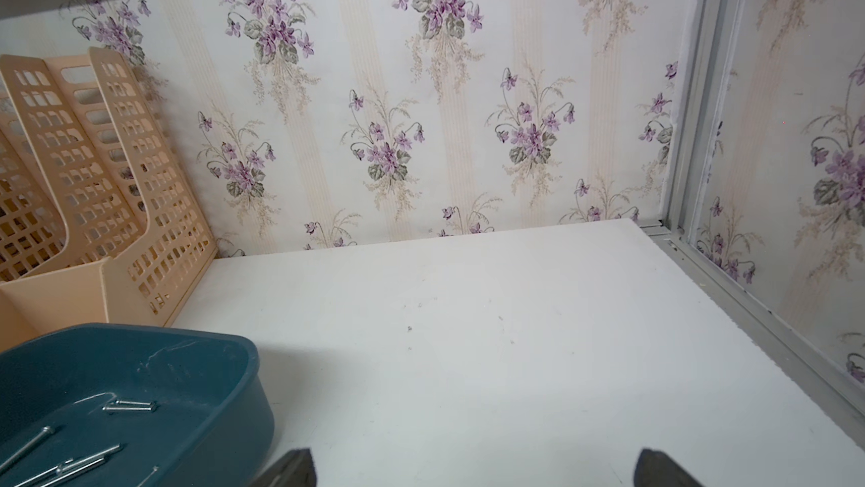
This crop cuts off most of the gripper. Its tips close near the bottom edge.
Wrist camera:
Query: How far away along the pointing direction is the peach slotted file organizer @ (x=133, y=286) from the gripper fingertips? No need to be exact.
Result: The peach slotted file organizer @ (x=133, y=286) is 24 centimeters ahead.
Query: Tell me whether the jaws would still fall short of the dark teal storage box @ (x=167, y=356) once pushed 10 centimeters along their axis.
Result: Yes
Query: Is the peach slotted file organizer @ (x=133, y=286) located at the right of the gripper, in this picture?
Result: No
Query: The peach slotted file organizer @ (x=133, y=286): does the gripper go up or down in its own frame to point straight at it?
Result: To aim directly at the peach slotted file organizer @ (x=133, y=286), the end effector must shift, in its own frame, down.
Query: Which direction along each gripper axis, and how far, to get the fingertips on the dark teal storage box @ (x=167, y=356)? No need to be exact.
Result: In the gripper's own frame, the offset from the fingertips to the dark teal storage box @ (x=167, y=356) is 25 centimeters left, 9 centimeters down and 16 centimeters forward.
